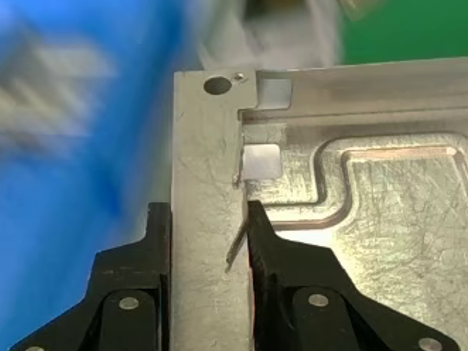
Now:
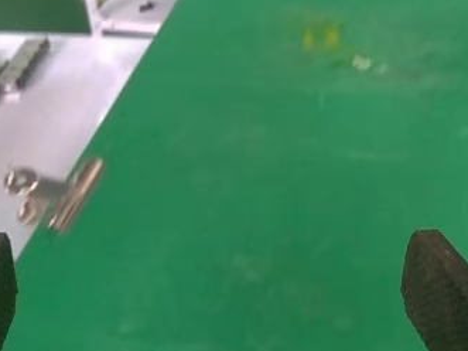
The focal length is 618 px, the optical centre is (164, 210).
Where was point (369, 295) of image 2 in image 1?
out of view
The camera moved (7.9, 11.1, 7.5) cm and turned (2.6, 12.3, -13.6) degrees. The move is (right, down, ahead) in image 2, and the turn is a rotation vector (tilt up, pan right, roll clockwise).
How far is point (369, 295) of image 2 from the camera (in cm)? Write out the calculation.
In image 1: out of view, so can't triangulate
Estimated depth ≈ 35.4 cm
